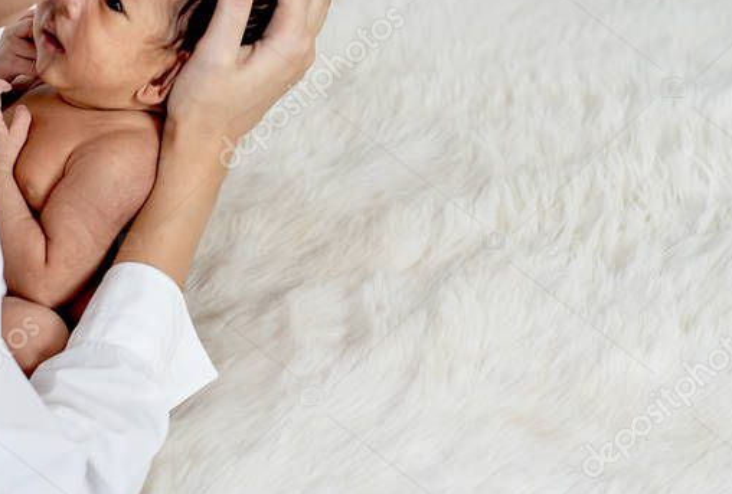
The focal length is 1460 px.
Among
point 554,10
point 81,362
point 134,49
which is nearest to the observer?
point 81,362

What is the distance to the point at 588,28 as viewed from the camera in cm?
132

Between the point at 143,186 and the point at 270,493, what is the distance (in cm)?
27

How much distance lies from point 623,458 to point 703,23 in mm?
499

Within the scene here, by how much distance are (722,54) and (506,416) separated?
463 mm

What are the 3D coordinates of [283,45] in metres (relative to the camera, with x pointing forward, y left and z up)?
(1.06, 0.06, 0.15)

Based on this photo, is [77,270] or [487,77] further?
[487,77]

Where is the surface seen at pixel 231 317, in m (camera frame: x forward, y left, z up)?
(1.07, 0.10, -0.05)

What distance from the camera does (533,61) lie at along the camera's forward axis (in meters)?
1.28

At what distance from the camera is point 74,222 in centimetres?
106

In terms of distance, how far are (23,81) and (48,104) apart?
0.21 feet

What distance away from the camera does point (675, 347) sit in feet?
3.42

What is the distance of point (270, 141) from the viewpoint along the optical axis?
1213mm

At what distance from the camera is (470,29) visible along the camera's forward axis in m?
1.31

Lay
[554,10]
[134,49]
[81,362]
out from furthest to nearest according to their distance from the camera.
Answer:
[554,10], [134,49], [81,362]

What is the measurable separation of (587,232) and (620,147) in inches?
4.1

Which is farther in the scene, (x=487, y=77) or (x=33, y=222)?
(x=487, y=77)

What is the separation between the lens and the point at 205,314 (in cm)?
108

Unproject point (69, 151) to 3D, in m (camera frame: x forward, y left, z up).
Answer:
(1.11, 0.23, 0.07)

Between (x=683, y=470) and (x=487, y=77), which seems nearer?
(x=683, y=470)

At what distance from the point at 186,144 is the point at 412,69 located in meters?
0.28

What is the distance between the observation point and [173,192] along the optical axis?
1.04 metres

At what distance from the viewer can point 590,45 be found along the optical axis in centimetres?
130
